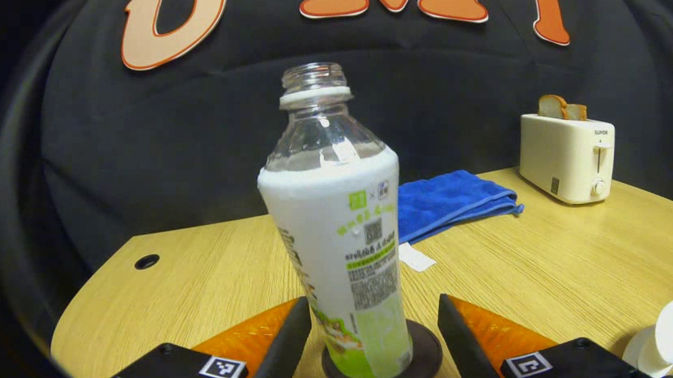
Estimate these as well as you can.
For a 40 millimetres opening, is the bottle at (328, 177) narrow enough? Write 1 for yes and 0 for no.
0
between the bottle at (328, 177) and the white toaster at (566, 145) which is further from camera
The white toaster
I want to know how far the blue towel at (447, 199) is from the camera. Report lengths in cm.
~43.4 centimetres
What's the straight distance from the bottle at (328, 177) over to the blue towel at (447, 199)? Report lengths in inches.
~14.8 inches
